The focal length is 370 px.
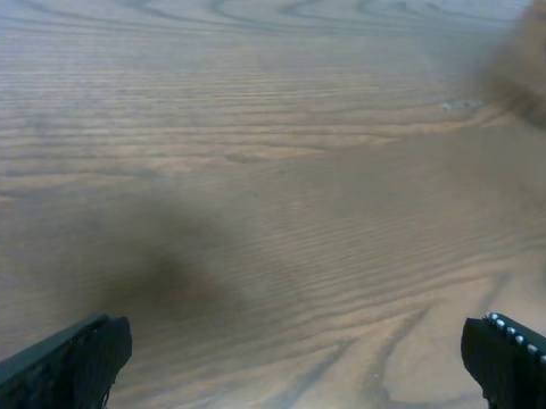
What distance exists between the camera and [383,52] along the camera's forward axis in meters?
0.52

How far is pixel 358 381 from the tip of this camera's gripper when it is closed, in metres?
0.21

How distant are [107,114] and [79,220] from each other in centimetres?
11.2

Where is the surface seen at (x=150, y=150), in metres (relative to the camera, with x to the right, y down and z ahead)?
(-0.108, -0.048, 0.336)

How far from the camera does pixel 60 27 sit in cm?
39.1

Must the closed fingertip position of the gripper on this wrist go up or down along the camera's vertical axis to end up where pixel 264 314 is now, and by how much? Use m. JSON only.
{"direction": "down", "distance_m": 0.049}

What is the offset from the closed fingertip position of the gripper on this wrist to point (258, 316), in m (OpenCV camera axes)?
(-0.016, 0.050, 0.184)

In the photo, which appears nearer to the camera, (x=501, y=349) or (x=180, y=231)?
(x=501, y=349)

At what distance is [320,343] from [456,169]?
272mm

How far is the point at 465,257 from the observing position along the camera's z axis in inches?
13.93

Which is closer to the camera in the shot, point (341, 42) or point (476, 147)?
point (476, 147)

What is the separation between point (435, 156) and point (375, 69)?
0.15m

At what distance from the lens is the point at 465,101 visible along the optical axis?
19.68 inches

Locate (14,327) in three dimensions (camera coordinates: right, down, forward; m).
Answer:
(-0.162, 0.077, 0.242)

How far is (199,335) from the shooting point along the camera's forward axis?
0.26 metres

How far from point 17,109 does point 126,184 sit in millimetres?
117

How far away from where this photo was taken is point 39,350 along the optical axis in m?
0.07

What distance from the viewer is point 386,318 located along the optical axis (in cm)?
30.0

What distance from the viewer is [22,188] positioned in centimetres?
29.2

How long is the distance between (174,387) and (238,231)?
124 millimetres

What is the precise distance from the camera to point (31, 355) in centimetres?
7.2

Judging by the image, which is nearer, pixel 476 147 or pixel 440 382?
pixel 440 382

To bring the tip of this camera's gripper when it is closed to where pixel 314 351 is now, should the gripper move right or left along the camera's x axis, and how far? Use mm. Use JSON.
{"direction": "right", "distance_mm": 25}

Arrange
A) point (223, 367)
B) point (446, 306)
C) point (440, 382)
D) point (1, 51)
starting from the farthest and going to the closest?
point (1, 51) → point (446, 306) → point (440, 382) → point (223, 367)

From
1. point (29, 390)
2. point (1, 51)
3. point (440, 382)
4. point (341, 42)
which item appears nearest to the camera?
point (29, 390)

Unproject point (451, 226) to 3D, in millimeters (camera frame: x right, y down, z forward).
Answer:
(185, 23, 370)

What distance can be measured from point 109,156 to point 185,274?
0.411ft
